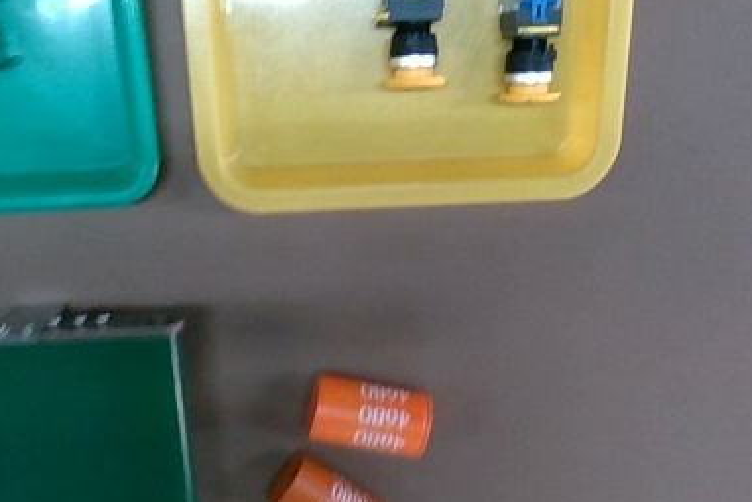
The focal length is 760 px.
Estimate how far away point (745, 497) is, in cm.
61.1
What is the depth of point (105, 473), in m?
0.482
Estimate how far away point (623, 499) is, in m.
0.602
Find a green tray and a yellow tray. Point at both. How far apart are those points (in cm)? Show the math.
Green tray: at (28, 125), depth: about 47.5 cm
Yellow tray: at (302, 146), depth: about 49.3 cm
Offset in the image plane: about 17.1 cm
Depth offset = 49.3 - 47.5 = 1.8 cm
Total distance = sqrt(offset in the image plane^2 + depth offset^2) = sqrt(17.1^2 + 1.8^2) = 17.2 cm
